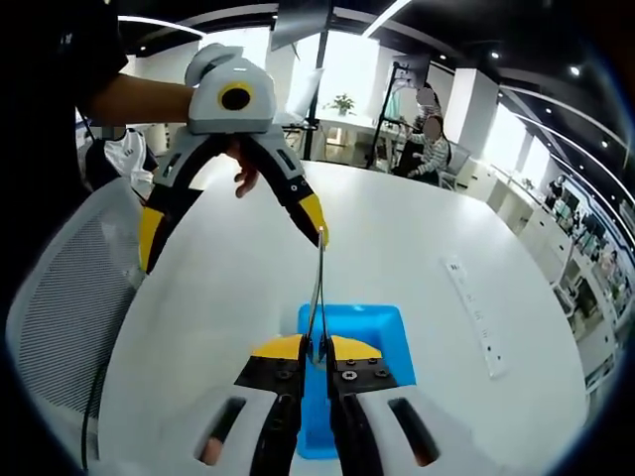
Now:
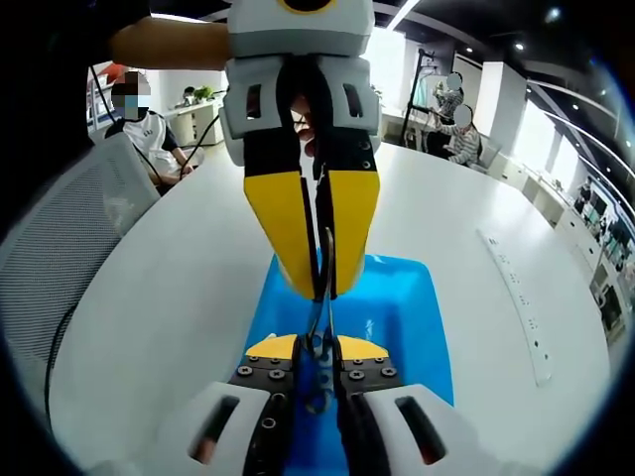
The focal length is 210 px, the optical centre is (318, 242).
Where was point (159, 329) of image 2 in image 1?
[210, 369]
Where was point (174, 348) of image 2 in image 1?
[227, 381]
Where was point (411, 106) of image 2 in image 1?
[382, 118]
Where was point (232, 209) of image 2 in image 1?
[240, 257]
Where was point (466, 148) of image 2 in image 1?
[435, 156]
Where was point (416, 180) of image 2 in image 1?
[388, 213]
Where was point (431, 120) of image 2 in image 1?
[401, 130]
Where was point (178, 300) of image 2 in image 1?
[219, 344]
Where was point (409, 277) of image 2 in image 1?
[385, 316]
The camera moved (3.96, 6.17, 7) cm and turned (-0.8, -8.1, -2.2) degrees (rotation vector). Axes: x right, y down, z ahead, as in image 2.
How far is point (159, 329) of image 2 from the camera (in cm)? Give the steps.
In image 1: (210, 369)
Lens distortion: too large to triangulate
Depth ≈ 13.7 cm
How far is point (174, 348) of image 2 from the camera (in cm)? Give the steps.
In image 1: (227, 381)
Lens distortion: too large to triangulate
Depth ≈ 12.9 cm
